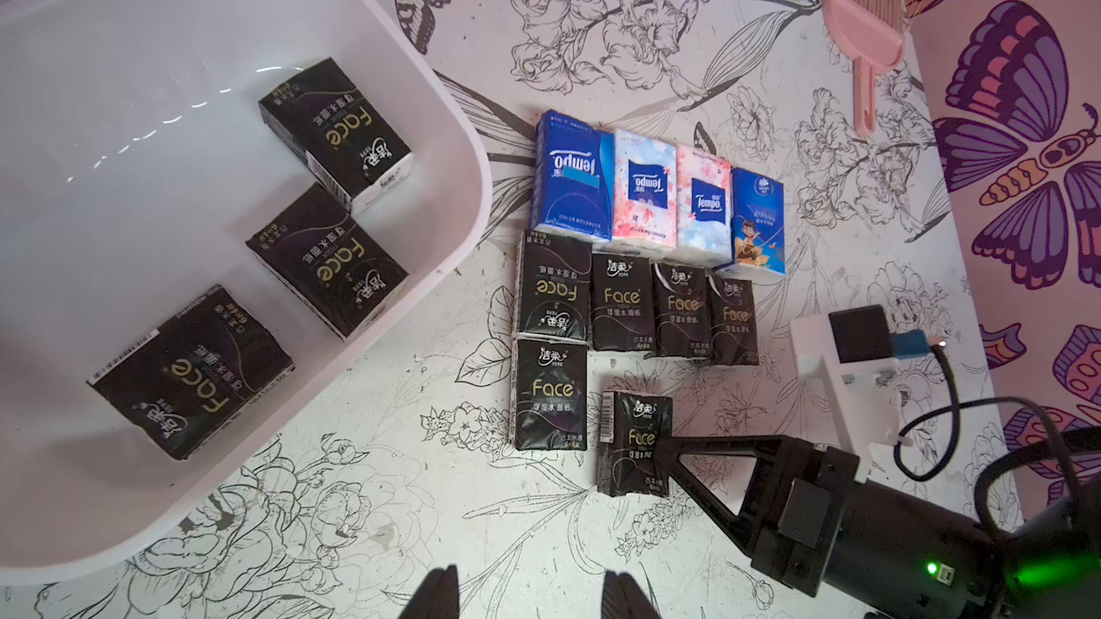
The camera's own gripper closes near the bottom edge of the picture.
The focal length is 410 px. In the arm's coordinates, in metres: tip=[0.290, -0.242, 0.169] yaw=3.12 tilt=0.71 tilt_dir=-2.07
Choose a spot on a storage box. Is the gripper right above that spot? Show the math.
Storage box: pixel (90, 191)
Going straight down, the gripper lands at: (432, 495)
Gap right in the image ≈ -0.166 m
Gap up in the image ≈ 0.141 m
Image right, in the arm's axes = (cos(yaw), sin(yaw)) = (cos(3.12), sin(3.12)) = (-1.000, 0.022)
Image up, in the arm's axes = (-sin(yaw), cos(yaw)) = (-0.022, -1.000)
Move = gap right · image right + gap up · image up = -0.166 · (-1.000, 0.022) + 0.141 · (-0.022, -1.000) = (0.163, -0.145) m
Goal = tip + move = (0.290, -0.242) + (0.163, -0.145) = (0.453, -0.387) m
Distance to move = √(0.163² + (-0.145)²) = 0.218 m
Lined up (within 0.02 m)? 0.218 ≥ 0.02, so no
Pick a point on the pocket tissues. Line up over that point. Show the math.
Pocket tissues: pixel (621, 302)
Going straight down, the gripper lands at: (432, 495)
Gap right in the image ≈ 0.115 m
Gap up in the image ≈ 0.113 m
Image right, in the arm's axes = (cos(yaw), sin(yaw)) = (cos(3.12), sin(3.12)) = (-1.000, 0.022)
Image up, in the arm's axes = (-sin(yaw), cos(yaw)) = (-0.022, -1.000)
Move = gap right · image right + gap up · image up = 0.115 · (-1.000, 0.022) + 0.113 · (-0.022, -1.000) = (-0.117, -0.110) m
Goal = tip + move = (0.290, -0.242) + (-0.117, -0.110) = (0.173, -0.352) m
Distance to move = √((-0.117)² + (-0.110)²) = 0.161 m
Lined up to begin with (within 0.02 m)? 0.161 ≥ 0.02, so no
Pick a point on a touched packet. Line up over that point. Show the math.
Touched packet: pixel (633, 441)
Going straight down, the gripper lands at: (432, 495)
Gap right in the image ≈ 0.121 m
Gap up in the image ≈ 0.028 m
Image right, in the arm's axes = (cos(yaw), sin(yaw)) = (cos(3.12), sin(3.12)) = (-1.000, 0.022)
Image up, in the arm's axes = (-sin(yaw), cos(yaw)) = (-0.022, -1.000)
Move = gap right · image right + gap up · image up = 0.121 · (-1.000, 0.022) + 0.028 · (-0.022, -1.000) = (-0.122, -0.025) m
Goal = tip + move = (0.290, -0.242) + (-0.122, -0.025) = (0.168, -0.267) m
Distance to move = √((-0.122)² + (-0.025)²) = 0.125 m
Lined up to begin with (within 0.02 m)? 0.125 ≥ 0.02, so no
